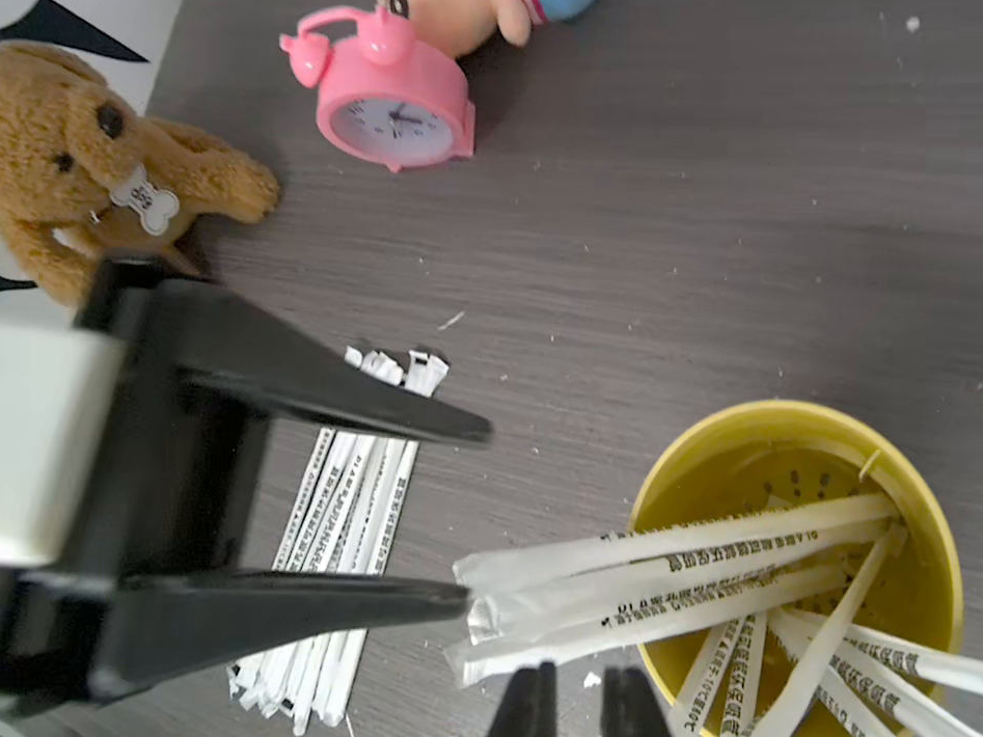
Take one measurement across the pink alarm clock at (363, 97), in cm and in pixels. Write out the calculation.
Real span ≈ 9.9 cm
Endpoints: (316, 120), (449, 58)
Span in pixels = √((449 − 316)² + (120 − 58)²) = 147 px
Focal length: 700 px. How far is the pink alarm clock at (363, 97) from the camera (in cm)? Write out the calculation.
Depth = focal length × real span / span in pixels = 700 × 9.9 / 147 = 47.1 cm
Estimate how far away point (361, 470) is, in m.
0.498
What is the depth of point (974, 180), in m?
0.399
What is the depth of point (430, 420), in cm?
19.3
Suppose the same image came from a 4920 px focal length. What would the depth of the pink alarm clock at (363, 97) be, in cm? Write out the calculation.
Depth = focal length × real span / span in pixels = 4920 × 9.9 / 147 = 331.3 cm
